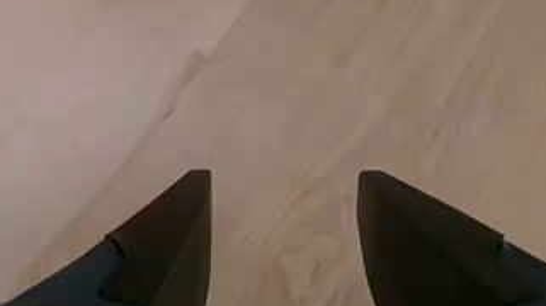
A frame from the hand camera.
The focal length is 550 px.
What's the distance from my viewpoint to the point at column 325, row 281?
about 8.9 in

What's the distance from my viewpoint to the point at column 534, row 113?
about 10.2 in

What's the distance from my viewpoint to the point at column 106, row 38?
about 8.3 in

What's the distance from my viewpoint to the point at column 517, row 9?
about 10.3 in

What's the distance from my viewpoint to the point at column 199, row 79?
about 8.6 in

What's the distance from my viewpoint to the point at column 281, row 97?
about 9.0 in

